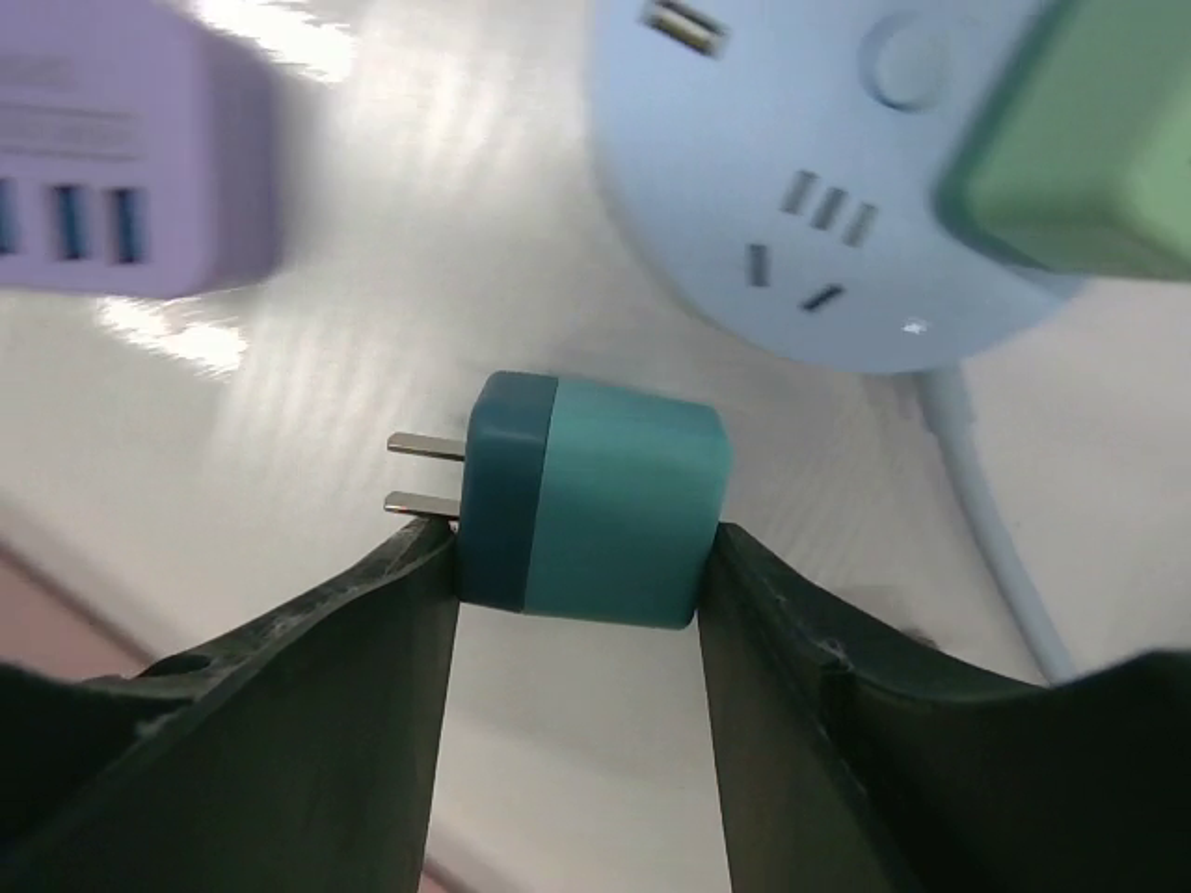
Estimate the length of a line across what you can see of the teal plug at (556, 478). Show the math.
Physical size ≈ 4.2 cm
Edges: (537, 612), (570, 380)
Size in pixels = √((570 − 537)² + (612 − 380)²) = 234 px
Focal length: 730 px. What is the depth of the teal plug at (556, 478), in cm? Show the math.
Depth = focal length × physical size / size in pixels = 730 × 4.2 / 234 = 13.1 cm
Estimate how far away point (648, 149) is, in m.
0.126
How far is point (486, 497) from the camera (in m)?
0.123
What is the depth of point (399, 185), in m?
0.153
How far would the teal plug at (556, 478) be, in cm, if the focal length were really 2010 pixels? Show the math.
Depth = focal length × physical size / size in pixels = 2010 × 4.2 / 234 = 36.1 cm
